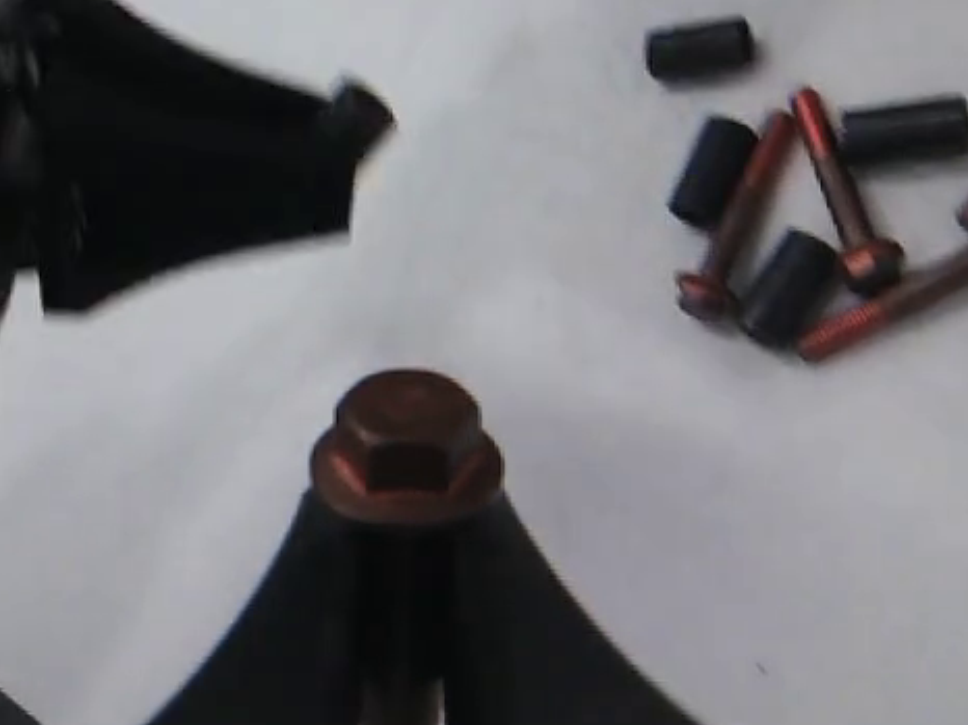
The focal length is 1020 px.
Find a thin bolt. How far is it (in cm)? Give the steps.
Pixel: (707, 300)
Endpoints: (697, 316), (767, 121)
Span in the image = sqrt((767 - 697)^2 + (316 - 121)^2) = 207 px
Real span: about 6.9 cm
Distance from the camera = focal length * real span / span in the image = 1020 * 6.9 / 207 = 34.0 cm
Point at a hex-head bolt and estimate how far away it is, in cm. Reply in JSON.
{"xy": [873, 260], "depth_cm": 28.9}
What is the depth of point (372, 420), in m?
0.09
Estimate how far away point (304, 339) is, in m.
0.41
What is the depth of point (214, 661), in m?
0.08
